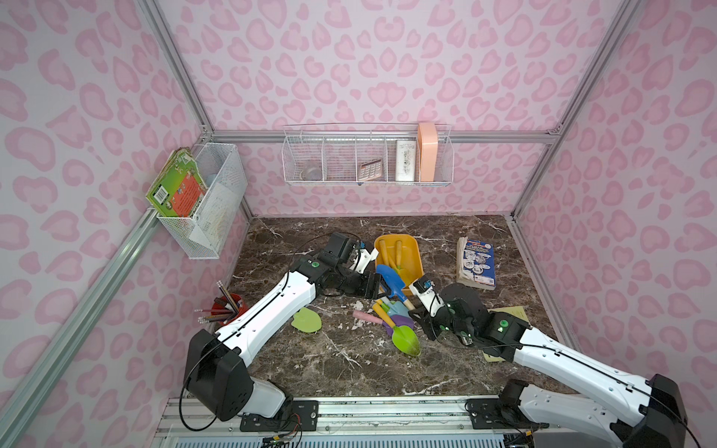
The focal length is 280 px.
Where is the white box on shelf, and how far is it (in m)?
(406, 150), 0.937 m
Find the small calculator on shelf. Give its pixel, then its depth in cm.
(372, 169), 95.5 cm
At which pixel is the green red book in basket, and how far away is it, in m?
(179, 188), 0.734 m
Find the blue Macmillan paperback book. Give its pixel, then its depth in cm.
(475, 260), 104.2 cm
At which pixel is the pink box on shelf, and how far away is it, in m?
(428, 140), 0.828 m
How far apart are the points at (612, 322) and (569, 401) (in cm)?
39.4
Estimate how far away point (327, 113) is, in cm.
93.5
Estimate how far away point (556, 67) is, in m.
0.83
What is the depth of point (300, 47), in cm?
79.4
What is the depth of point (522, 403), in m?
0.62
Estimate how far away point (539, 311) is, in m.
0.94
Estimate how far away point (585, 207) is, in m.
0.90
